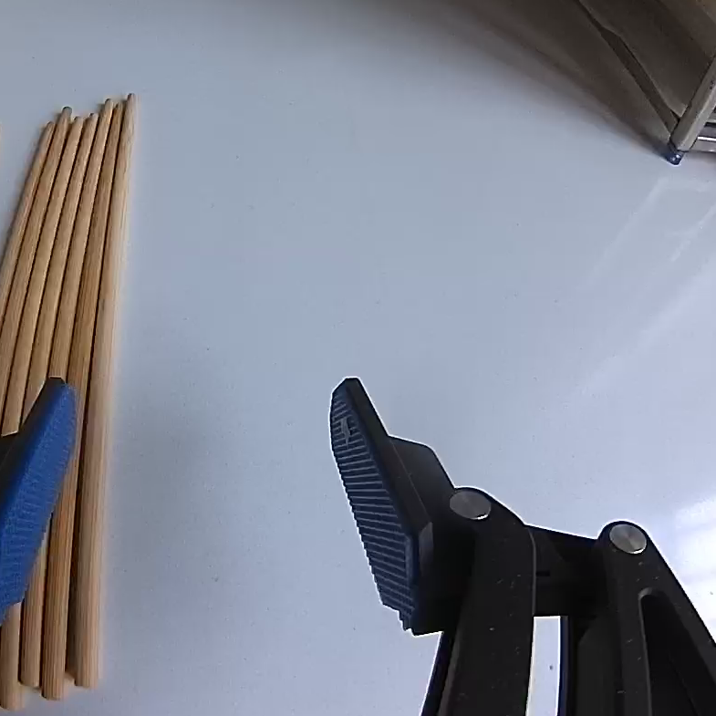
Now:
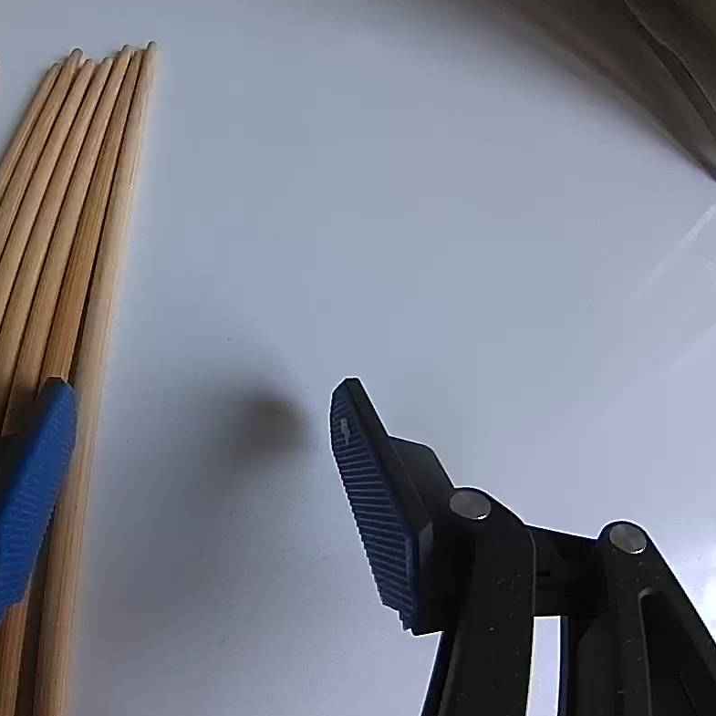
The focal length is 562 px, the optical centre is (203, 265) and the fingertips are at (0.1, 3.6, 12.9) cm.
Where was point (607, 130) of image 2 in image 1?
[555, 120]
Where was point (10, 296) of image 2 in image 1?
[34, 337]
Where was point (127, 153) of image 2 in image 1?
[117, 201]
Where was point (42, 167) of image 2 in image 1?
[49, 220]
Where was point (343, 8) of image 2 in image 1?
[299, 34]
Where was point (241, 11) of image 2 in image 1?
[208, 49]
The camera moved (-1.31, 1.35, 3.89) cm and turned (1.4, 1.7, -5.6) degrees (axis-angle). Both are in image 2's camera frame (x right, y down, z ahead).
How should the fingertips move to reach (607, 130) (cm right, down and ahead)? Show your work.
In image 1: (555, 120)
Lens distortion: too large to triangulate
Depth ≈ 19.9 cm
Right of the camera ≈ 18.1 cm
Down from the camera ≈ -6.0 cm
Offset = (right, down, depth) − fingertips = (18.1, -6.0, 19.9) − (0.1, 3.6, 12.9) = (18.0, -9.6, 7.0) cm
Is that point where the fingertips would close? no
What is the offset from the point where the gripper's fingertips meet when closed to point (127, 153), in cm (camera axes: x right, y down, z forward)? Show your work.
In image 1: (117, 201)
Lens distortion: small
Without the rotation = (117, 201) rotated by (-1.4, -1.7, 5.6) degrees = (106, 206)
Parallax in y = 206 − 153 = 53 px
Pixels from centre = 206 − 265 = -59 px
Depth = (focal length × move down − pixels from centre × move ahead) ÷ parallax = (562 × 1.35 − (-59) × 3.89) ÷ 53 = (758.7 − (-229.51)) ÷ 53 = 988.21 ÷ 53 = 18.6 cm
Right of the camera = (x − centre x) × depth ÷ focal length = (127 − 203) × 18.6 ÷ 562 = -2.5 cm
Down from the camera = (y − centre y) × depth ÷ focal length = (153 − 265) × 18.6 ÷ 562 = -3.7 cm
Offset = (right, down, depth) − fingertips = (-2.5, -3.7, 18.6) − (0.1, 3.6, 12.9) = (-2.6, -7.3, 5.7) cm
Is that point where the fingertips would close? no
